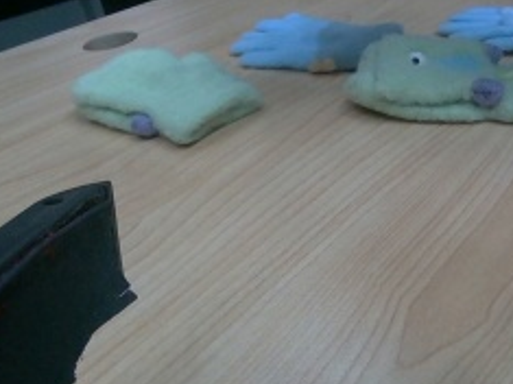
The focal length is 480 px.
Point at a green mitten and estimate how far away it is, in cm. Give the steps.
Position in the image: (156, 92)
Opposite edges: (75, 86), (260, 105)
Size in pixels = sqrt((260 - 75)**2 + (105 - 86)**2) = 186 px
Actual size ~ 11.5 cm
Distance = focal length * actual size / size in pixels = 480 * 11.5 / 186 = 29.7 cm
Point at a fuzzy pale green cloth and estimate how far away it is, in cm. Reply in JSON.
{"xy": [428, 79], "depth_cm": 24.8}
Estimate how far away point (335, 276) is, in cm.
17.5
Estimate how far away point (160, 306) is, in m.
0.172
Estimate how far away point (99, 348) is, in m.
0.159
